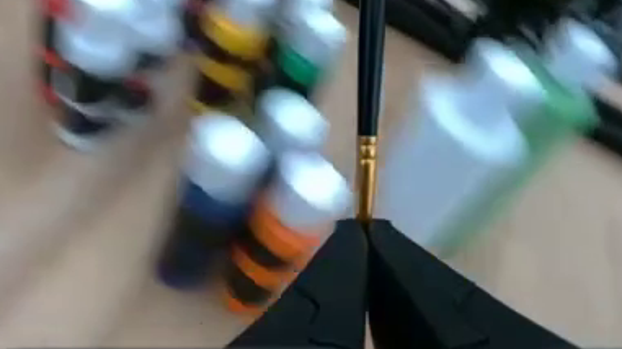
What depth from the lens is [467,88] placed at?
0.224 meters

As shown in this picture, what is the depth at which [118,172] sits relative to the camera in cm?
31.2

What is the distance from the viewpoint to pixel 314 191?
221 mm

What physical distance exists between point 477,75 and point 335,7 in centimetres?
35.0

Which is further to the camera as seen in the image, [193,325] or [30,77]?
[30,77]

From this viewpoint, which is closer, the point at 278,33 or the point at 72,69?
the point at 72,69

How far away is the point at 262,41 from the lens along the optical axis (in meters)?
0.335

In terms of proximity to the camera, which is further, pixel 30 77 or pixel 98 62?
pixel 30 77

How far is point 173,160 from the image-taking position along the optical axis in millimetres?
333

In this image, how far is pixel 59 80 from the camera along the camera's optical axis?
286 mm

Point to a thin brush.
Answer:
(369, 10)

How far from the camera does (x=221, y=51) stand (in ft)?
1.075

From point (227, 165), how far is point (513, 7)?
0.395 meters

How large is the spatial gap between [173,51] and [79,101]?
13.1 cm

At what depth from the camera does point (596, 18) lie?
75.48 inches

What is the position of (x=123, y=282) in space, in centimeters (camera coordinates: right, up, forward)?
(-9.5, -5.5, 27.0)

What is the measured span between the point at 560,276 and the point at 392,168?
0.218 metres

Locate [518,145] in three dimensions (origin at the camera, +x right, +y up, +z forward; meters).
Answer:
(0.091, 0.013, 0.232)
